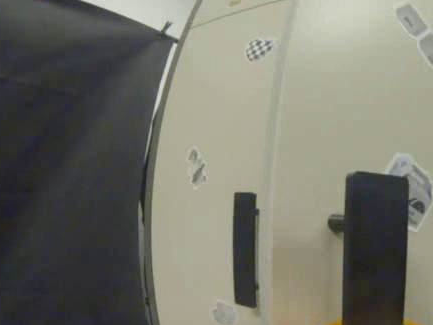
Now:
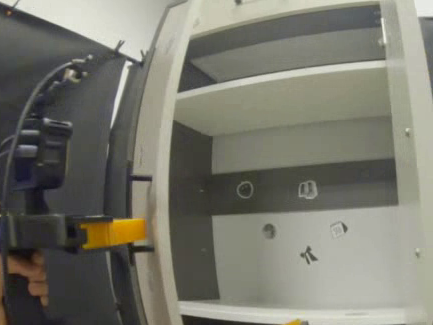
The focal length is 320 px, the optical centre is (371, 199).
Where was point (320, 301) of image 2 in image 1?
out of view
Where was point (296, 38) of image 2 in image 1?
hidden
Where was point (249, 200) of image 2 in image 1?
hidden
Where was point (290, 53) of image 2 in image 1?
hidden
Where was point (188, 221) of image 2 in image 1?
hidden
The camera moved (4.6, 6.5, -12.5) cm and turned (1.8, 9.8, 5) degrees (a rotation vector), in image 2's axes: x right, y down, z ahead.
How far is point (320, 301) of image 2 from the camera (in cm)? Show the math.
Same point in image 1: out of view, so can't triangulate
Depth by eye: about 77.2 cm
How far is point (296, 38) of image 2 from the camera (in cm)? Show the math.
Same point in image 1: hidden, so can't triangulate
Depth by eye: about 59.2 cm
